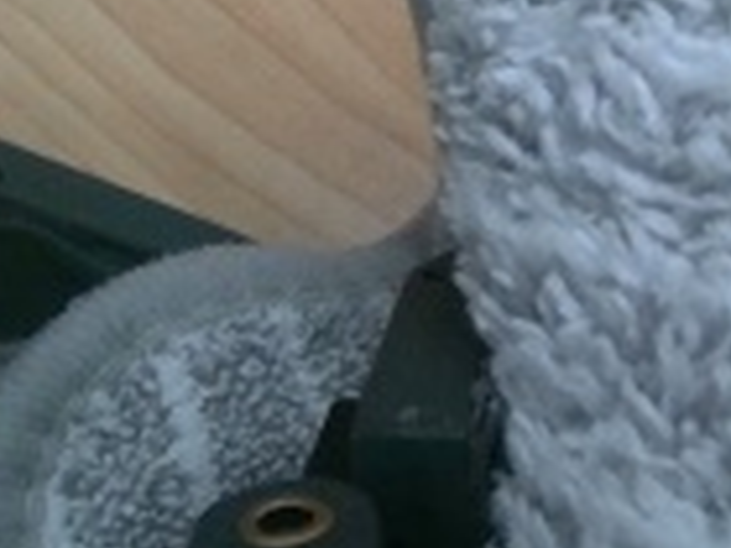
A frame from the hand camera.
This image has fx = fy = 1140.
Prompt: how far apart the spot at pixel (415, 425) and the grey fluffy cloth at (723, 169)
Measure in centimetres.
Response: Somewhere around 2.6 centimetres.

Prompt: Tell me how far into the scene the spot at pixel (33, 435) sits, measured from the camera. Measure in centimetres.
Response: It's 8.2 centimetres away.

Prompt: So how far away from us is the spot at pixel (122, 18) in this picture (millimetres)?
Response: Roughly 192 millimetres from the viewpoint.

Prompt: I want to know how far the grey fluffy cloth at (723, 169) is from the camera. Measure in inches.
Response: The camera is 2.8 inches from the grey fluffy cloth at (723, 169).

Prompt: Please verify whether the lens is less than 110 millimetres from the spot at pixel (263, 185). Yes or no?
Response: no

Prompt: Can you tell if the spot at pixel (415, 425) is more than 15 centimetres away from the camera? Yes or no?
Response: no

